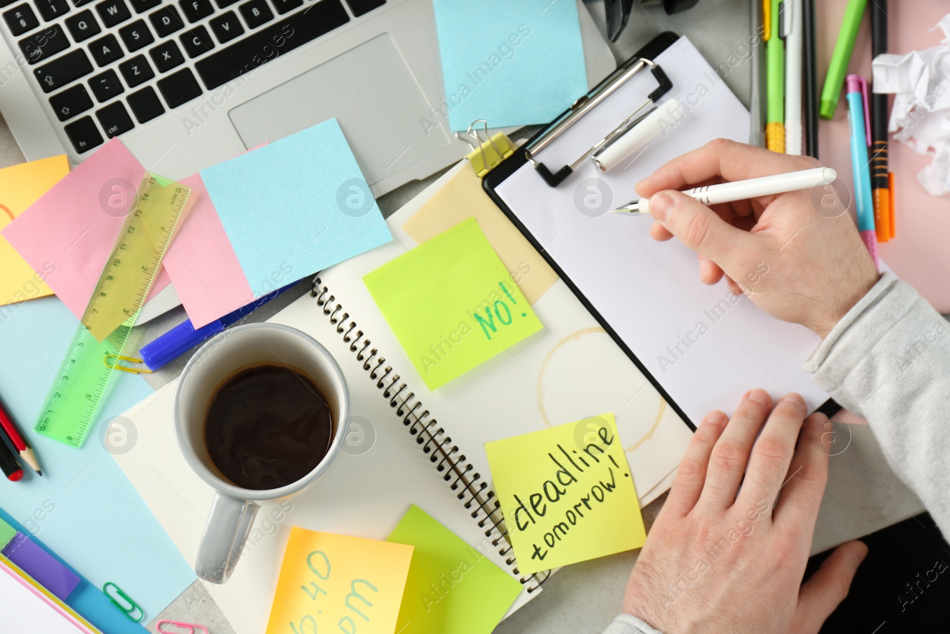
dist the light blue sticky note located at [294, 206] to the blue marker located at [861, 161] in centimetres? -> 31.2 cm
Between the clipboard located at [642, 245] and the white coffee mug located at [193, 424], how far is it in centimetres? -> 24.7 cm
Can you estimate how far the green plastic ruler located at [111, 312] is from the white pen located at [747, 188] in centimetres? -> 33.3 cm
